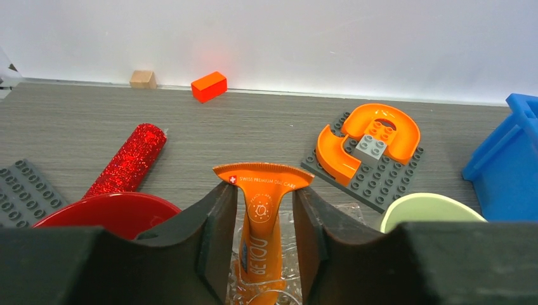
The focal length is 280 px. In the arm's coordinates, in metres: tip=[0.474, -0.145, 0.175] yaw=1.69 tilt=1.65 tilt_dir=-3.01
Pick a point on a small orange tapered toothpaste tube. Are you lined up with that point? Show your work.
Small orange tapered toothpaste tube: pixel (266, 180)
Where the gripper would land if it went straight down: (252, 285)
Gap right in the image ≈ 0.000 m
Gap up in the image ≈ -0.011 m (as if seen from straight overhead; perspective puts the point's pixel above the landing spot)
Image right, in the arm's axes = (cos(yaw), sin(yaw)) = (cos(1.69), sin(1.69)) = (-0.119, 0.993)
Image up, in the arm's axes = (-sin(yaw), cos(yaw)) = (-0.993, -0.119)
Move = gap right × image right + gap up × image up = 0.000 × (-0.119, 0.993) + (-0.011) × (-0.993, -0.119) = (0.011, 0.001) m
Goal = tip + move = (0.474, -0.145) + (0.011, 0.001) = (0.485, -0.144) m
Length of the move = √(0.011² + 0.001²) = 0.011 m
Lined up (within 0.02 m)? 0.011 < 0.02, so yes
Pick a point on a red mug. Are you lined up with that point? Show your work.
Red mug: pixel (127, 212)
Where the gripper would land if it went straight down: (252, 285)
Gap right in the image ≈ -0.079 m
Gap up in the image ≈ -0.004 m
Image right, in the arm's axes = (cos(yaw), sin(yaw)) = (cos(1.69), sin(1.69)) = (-0.119, 0.993)
Image up, in the arm's axes = (-sin(yaw), cos(yaw)) = (-0.993, -0.119)
Move = gap right × image right + gap up × image up = -0.079 × (-0.119, 0.993) + (-0.004) × (-0.993, -0.119) = (0.013, -0.078) m
Goal = tip + move = (0.474, -0.145) + (0.013, -0.078) = (0.487, -0.223) m
Length of the move = √(0.013² + (-0.078)²) = 0.079 m
Lined up (within 0.02 m)? 0.079 ≥ 0.02, so no
